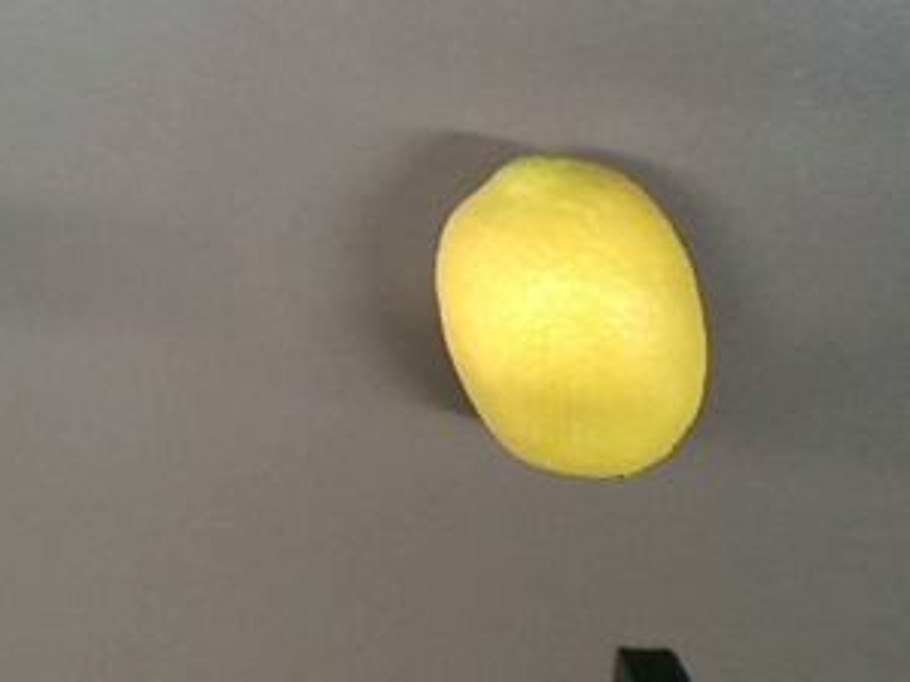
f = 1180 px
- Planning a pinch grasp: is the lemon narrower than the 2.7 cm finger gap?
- No.
